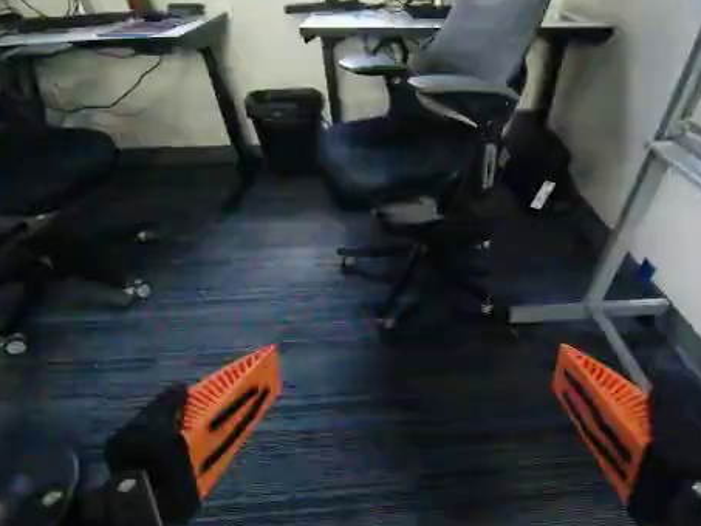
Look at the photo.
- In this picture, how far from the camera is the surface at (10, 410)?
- Approximately 1164 mm.
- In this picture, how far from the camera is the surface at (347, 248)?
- Approximately 1504 mm.
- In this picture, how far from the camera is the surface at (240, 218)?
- Approximately 1854 mm.
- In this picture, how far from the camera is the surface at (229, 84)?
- Approximately 2075 mm.
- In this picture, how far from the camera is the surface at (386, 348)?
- Approximately 1183 mm.
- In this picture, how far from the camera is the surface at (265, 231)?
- Approximately 1756 mm.
